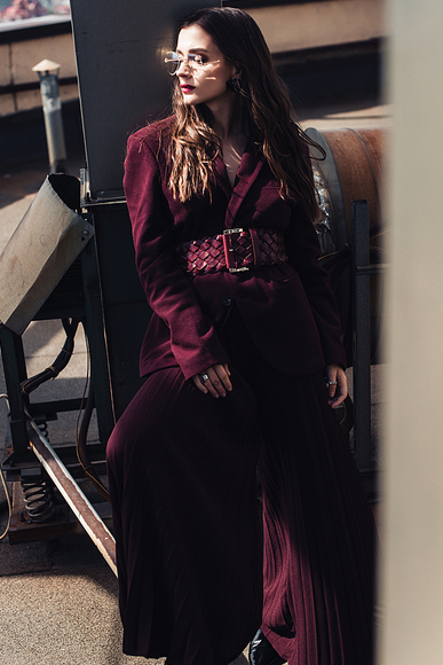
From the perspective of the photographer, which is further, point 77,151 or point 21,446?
point 77,151

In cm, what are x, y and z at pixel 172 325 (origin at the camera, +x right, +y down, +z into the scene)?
(-14, -2, 227)

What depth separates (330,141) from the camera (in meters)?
3.32

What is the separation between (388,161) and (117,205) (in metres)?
2.52

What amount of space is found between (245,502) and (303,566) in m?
0.24

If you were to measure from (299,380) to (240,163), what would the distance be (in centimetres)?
65

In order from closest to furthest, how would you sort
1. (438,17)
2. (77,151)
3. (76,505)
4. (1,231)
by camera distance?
1. (438,17)
2. (76,505)
3. (1,231)
4. (77,151)

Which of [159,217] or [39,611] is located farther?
[39,611]

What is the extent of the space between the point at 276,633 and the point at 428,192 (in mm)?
2322

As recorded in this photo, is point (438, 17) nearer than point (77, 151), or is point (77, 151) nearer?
point (438, 17)

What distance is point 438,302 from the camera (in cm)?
40

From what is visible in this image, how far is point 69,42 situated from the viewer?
11.1 m

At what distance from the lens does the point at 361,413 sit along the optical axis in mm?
3028

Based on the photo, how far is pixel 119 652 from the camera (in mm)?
2675

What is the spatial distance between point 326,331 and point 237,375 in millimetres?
335

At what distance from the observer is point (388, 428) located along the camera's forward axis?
0.45 meters

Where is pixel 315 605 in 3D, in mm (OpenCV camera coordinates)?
(265, 768, 2321)

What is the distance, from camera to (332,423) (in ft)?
7.85

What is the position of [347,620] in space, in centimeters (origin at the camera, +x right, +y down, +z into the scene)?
(35, 80, 230)

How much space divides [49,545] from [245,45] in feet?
6.53

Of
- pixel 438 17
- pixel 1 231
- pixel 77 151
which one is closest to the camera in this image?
pixel 438 17

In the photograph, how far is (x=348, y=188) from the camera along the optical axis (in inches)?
127

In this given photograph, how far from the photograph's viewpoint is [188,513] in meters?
2.26
